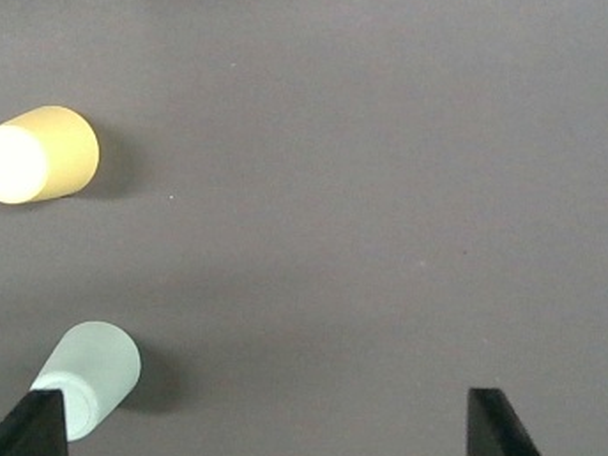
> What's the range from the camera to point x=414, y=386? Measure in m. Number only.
0.606
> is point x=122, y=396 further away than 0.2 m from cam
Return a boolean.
true
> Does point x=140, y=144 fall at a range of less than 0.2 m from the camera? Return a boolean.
false
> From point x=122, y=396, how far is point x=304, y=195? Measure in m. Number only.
0.226
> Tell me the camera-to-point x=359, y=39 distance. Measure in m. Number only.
0.539
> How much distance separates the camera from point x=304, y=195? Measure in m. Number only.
0.569
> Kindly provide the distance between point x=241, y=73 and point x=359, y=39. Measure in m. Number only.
0.099
